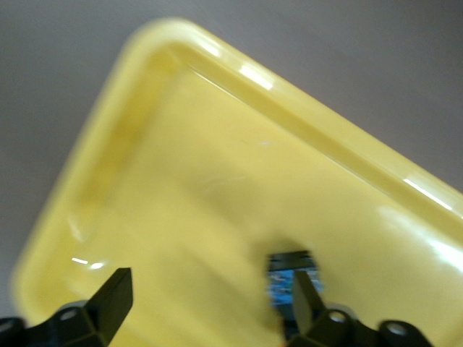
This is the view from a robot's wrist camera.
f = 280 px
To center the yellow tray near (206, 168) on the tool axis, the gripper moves 1 centimeter left and 6 centimeters up.
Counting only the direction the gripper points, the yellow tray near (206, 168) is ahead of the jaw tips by 6 centimeters.
